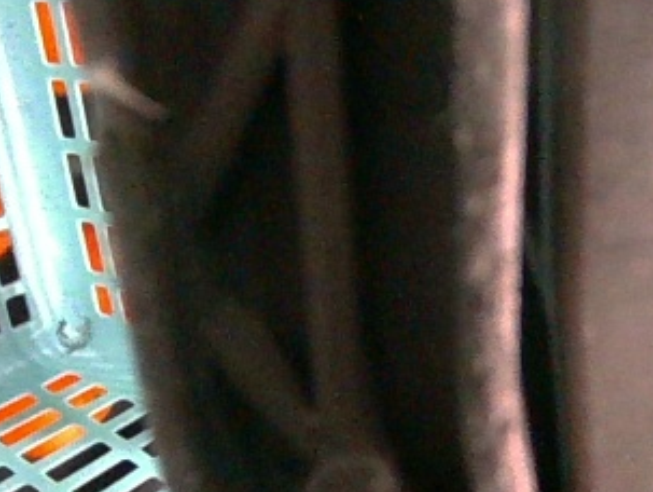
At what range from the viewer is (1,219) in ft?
1.081

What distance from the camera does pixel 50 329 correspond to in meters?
0.352

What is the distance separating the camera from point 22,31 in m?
0.310

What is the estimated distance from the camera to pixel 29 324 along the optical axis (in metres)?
0.346

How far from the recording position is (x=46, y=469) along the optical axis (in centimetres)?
30.1

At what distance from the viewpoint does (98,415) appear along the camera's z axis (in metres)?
0.327

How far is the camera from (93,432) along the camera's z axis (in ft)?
1.044

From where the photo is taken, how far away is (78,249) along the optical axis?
337mm
